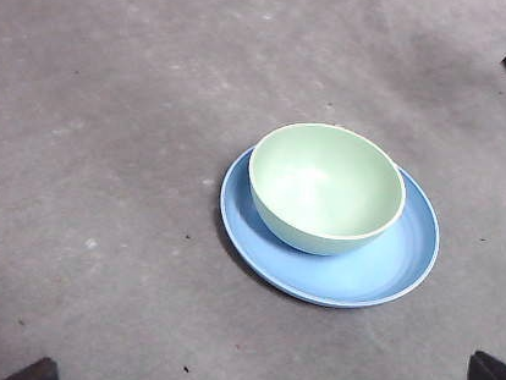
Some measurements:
what's the side-to-side gap from the fingers to the green bowl seen at <328, 191>
(Unit: millimeters)
Answer:
Right 60 millimetres
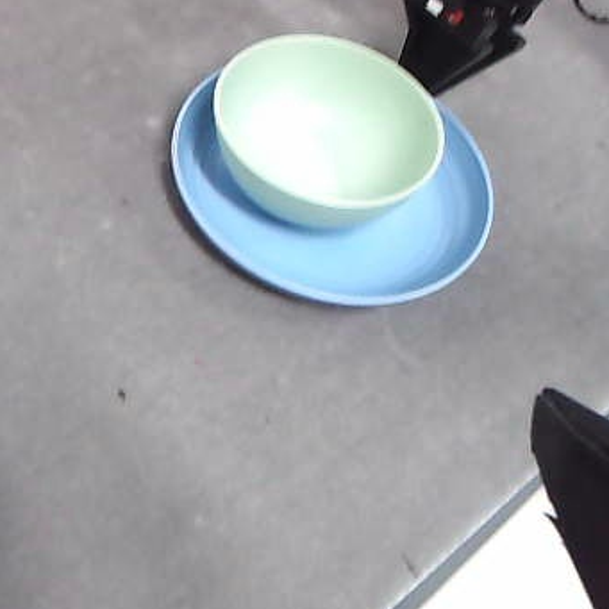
what's the side-to-side gap from the fingers to the blue plate seen at <404, 256>
(Unit: millimeters)
Answer:
Right 99 millimetres
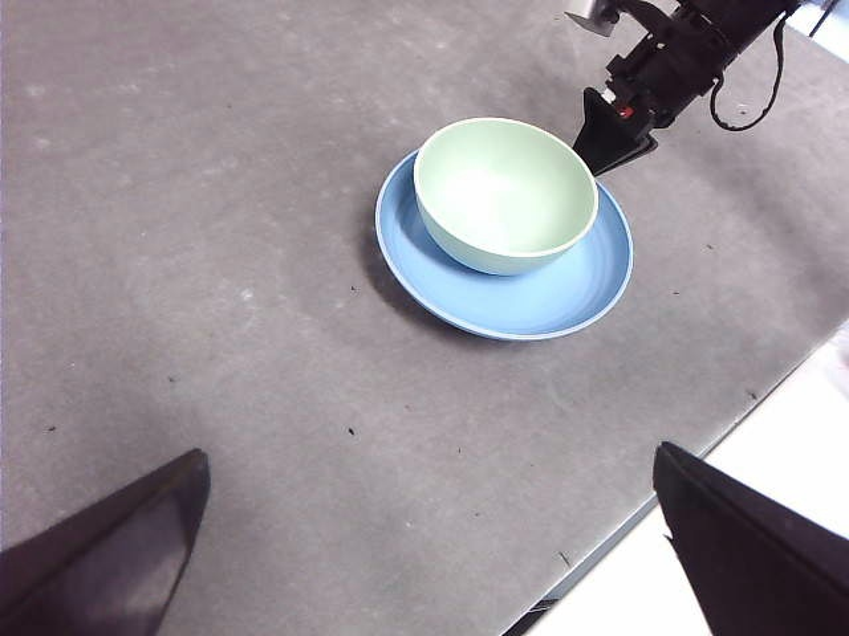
what's the side-to-side gap from the fingers to the blue plate seen at <552, 301>
(Unit: millimeters)
Answer:
Right 95 millimetres
